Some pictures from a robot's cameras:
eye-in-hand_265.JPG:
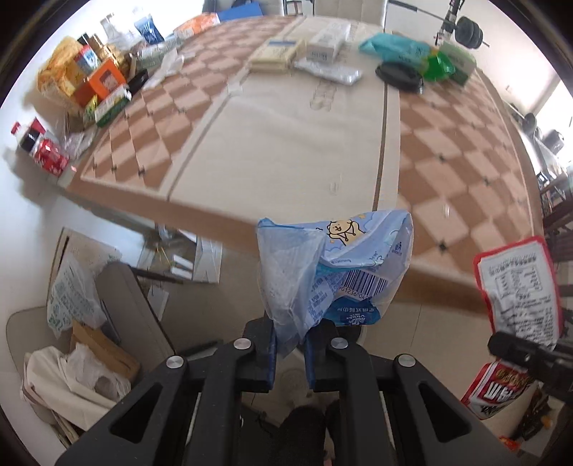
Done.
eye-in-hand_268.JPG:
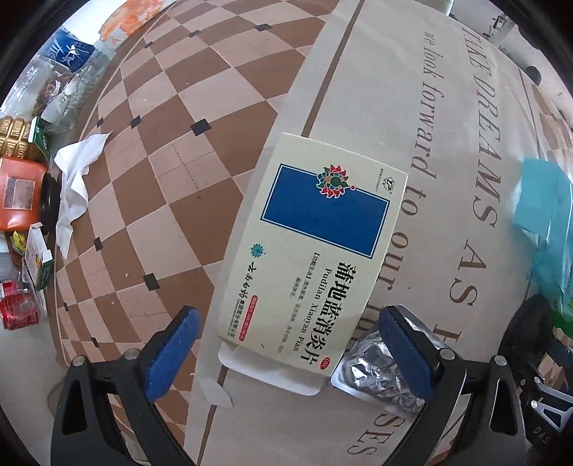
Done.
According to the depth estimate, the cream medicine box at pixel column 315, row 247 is 95 mm from the camera.
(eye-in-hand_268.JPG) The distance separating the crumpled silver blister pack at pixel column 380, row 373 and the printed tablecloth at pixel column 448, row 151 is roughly 138 mm.
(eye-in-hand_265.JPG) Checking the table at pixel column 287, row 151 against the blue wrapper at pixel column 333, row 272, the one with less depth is the blue wrapper.
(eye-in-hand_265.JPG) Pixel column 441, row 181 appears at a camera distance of 184 mm.
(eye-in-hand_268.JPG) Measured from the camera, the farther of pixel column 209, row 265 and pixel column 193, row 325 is pixel column 209, row 265.
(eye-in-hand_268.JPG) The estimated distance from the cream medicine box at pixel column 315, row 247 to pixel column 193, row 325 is 69 mm.
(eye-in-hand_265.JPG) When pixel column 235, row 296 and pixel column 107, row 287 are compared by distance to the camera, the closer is pixel column 107, row 287.
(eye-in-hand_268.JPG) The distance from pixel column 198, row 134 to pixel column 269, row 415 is 193 mm.
